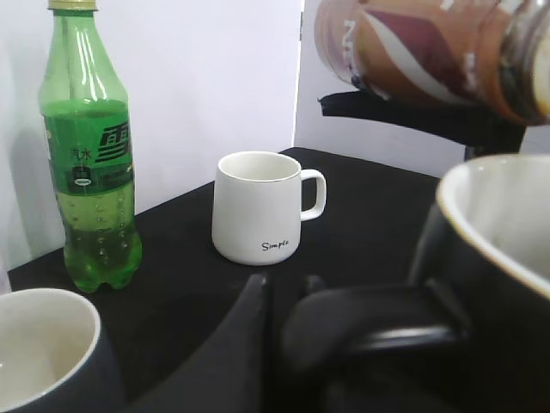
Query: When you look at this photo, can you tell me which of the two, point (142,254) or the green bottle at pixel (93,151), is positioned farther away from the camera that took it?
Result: Looks like point (142,254).
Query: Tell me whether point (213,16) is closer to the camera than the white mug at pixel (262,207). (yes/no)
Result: no
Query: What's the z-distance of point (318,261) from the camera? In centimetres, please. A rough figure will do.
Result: About 42 cm from the camera.
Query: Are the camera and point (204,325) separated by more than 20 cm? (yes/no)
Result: yes
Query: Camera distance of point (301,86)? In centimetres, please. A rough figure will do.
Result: I'd estimate 75 cm.
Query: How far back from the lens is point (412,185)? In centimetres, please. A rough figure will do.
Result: Depth: 62 cm.
